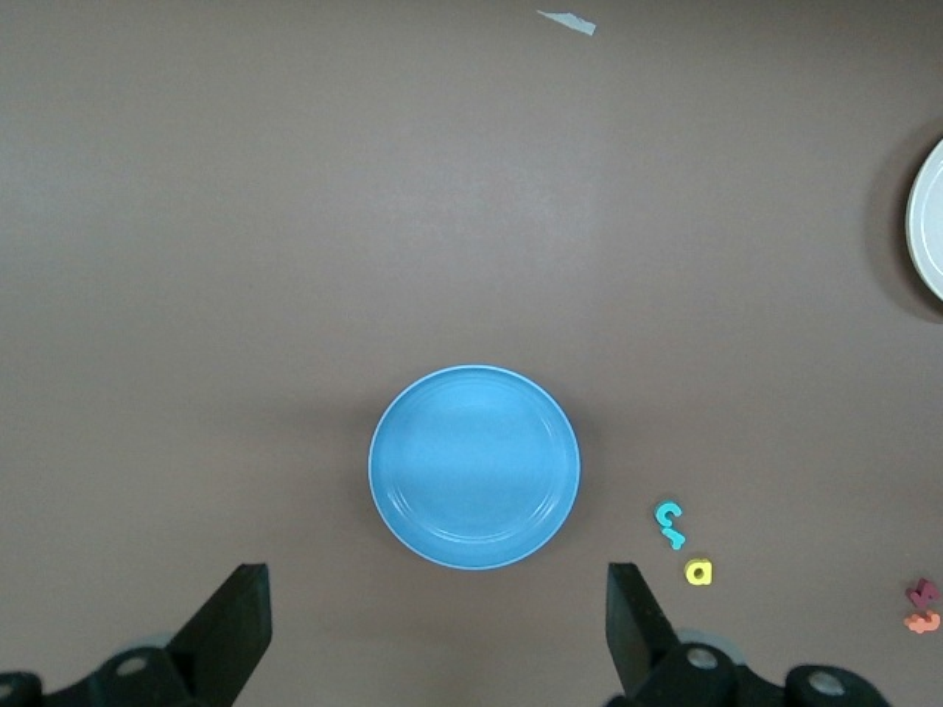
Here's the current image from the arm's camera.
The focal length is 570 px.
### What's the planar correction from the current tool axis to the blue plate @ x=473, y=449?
It's 0.7 cm right and 5.9 cm down.

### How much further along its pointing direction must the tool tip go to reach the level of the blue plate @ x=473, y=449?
38.8 cm forward.

